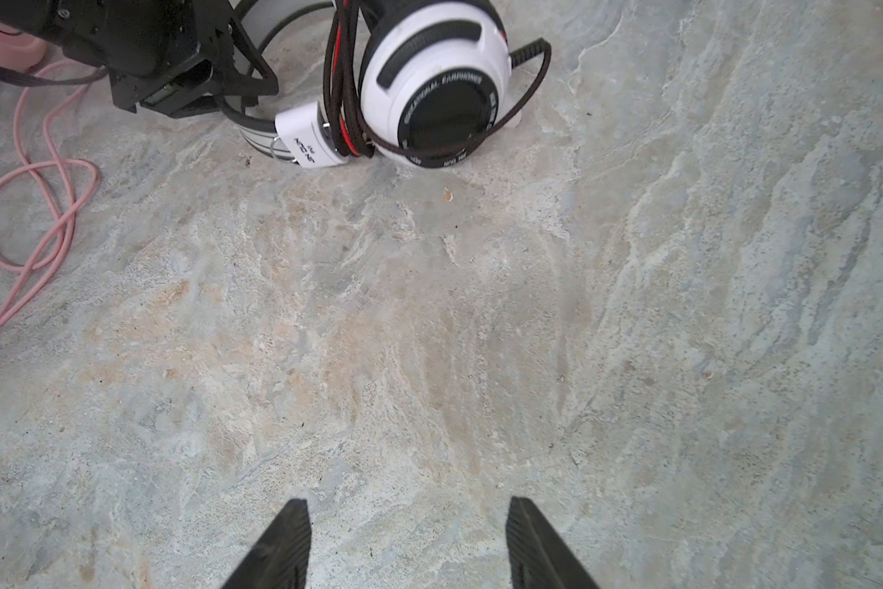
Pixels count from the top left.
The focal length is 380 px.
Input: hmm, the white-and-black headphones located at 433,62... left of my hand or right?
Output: right
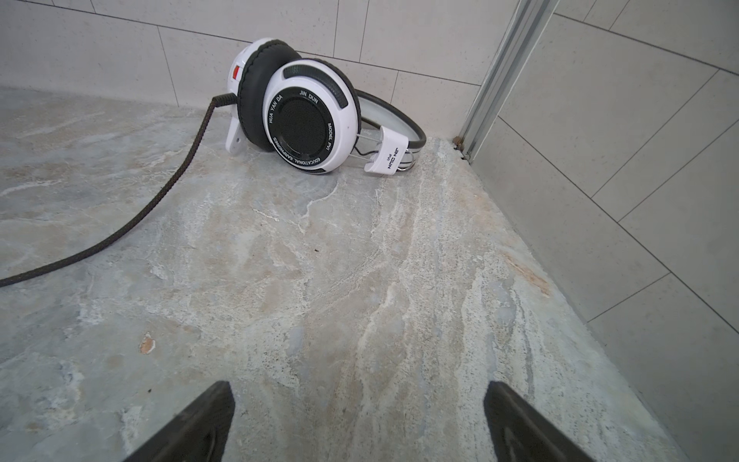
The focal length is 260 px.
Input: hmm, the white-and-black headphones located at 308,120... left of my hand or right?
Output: left
